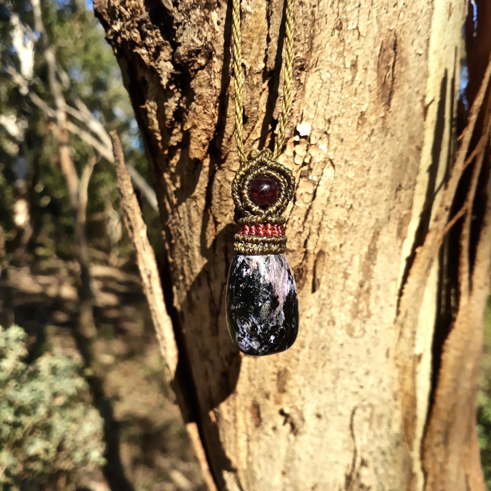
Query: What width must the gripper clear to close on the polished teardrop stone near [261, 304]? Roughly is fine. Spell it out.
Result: one inch
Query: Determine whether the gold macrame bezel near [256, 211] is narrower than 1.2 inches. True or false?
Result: true
